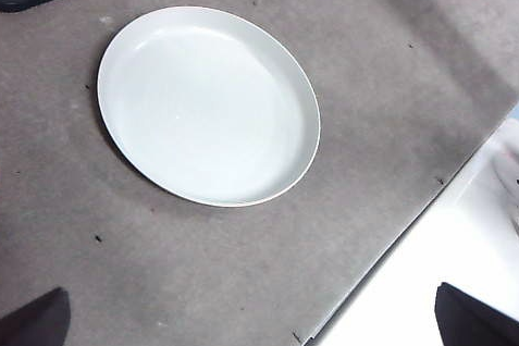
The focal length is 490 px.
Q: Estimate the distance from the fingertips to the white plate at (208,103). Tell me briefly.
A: It measures 31.0 cm.
